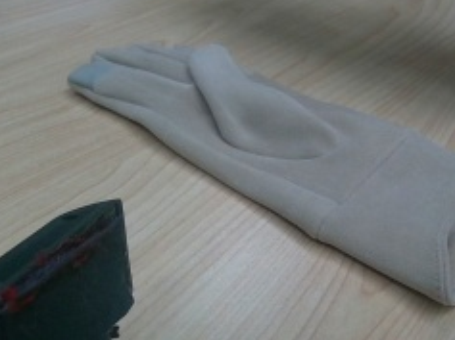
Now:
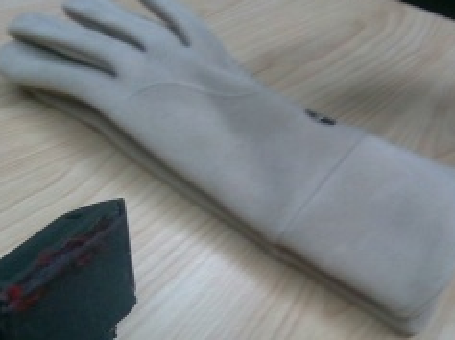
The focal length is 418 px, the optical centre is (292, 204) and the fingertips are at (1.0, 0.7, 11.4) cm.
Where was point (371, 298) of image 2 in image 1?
[405, 285]
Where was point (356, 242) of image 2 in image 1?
[391, 236]
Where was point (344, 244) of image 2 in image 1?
[379, 238]
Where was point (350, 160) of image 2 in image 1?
[385, 159]
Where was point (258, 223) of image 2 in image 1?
[296, 220]
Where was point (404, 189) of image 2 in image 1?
[438, 185]
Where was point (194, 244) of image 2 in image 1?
[235, 230]
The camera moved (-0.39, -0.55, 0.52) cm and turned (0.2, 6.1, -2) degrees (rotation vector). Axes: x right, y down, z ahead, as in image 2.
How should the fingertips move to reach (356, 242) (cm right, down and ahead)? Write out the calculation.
In image 1: (391, 236)
Lens distortion: small
Without the rotation = (391, 236) rotated by (-0.2, -6.1, 2) degrees = (344, 239)
Disparity in x = 344 - 356 = -12 px
Pixels from centre = 344 - 292 = 52 px
Depth = (focal length * move right - pixels from centre * move ahead) / disparity = (418 * (-0.39) - 52 * 0.52) / (-12) = (-163.02 - 27.04) / (-12) = -190.06 / (-12) = 15.8 cm
Right of the camera = (x - centre x) * depth / focal length = (356 - 292) * 15.8 / 418 = 2.4 cm
Down from the camera = (y - centre y) * depth / focal length = (242 - 204) * 15.8 / 418 = 1.4 cm
From the fingertips = (right, down, depth) - fingertips = (2.4, 1.4, 15.8) - (1.0, 0.7, 11.4) = (1.4, 0.7, 4.4) cm
Would the fingertips close on that exact spot? no
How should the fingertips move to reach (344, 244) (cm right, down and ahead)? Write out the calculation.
In image 1: (379, 238)
Lens distortion: small
Without the rotation = (379, 238) rotated by (-0.2, -6.1, 2) degrees = (332, 241)
Disparity in x = 332 - 344 = -12 px
Pixels from centre = 332 - 292 = 40 px
Depth = (focal length * move right - pixels from centre * move ahead) / disparity = (418 * (-0.39) - 40 * 0.52) / (-12) = (-163.02 - 20.8) / (-12) = -183.82 / (-12) = 15.3 cm
Right of the camera = (x - centre x) * depth / focal length = (344 - 292) * 15.3 / 418 = 1.9 cm
Down from the camera = (y - centre y) * depth / focal length = (244 - 204) * 15.3 / 418 = 1.5 cm
From the fingertips = (right, down, depth) - fingertips = (1.9, 1.5, 15.3) - (1.0, 0.7, 11.4) = (0.9, 0.8, 3.9) cm
Would the fingertips close on that exact spot? no
